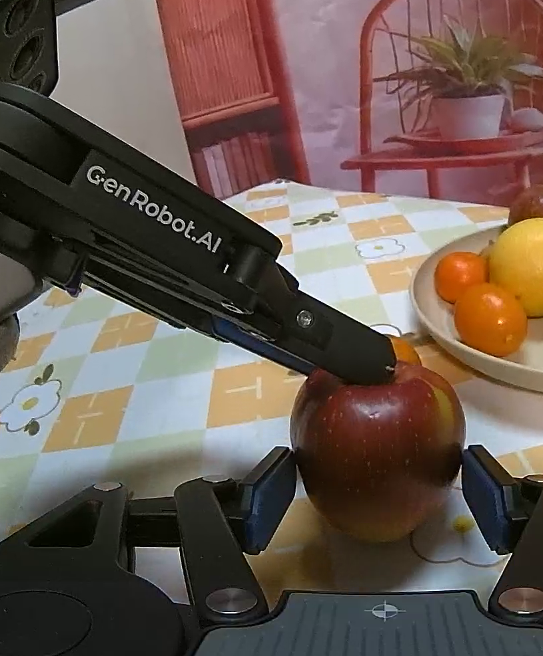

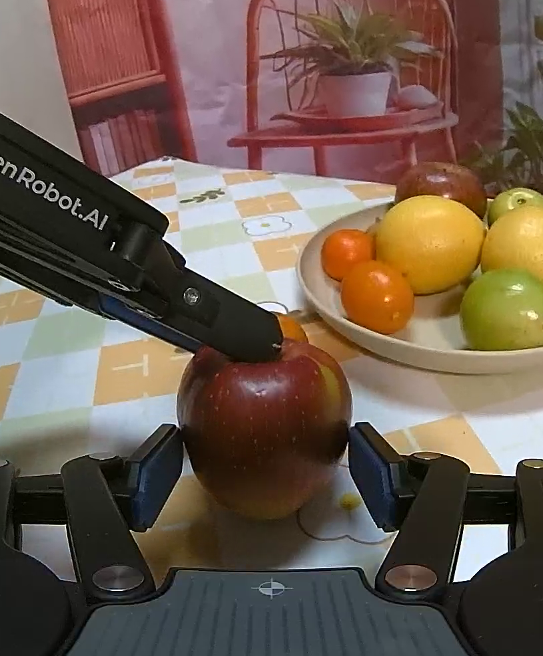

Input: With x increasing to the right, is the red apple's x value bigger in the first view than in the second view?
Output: yes
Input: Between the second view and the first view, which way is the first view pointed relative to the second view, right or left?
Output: left
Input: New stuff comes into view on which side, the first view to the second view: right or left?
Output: right
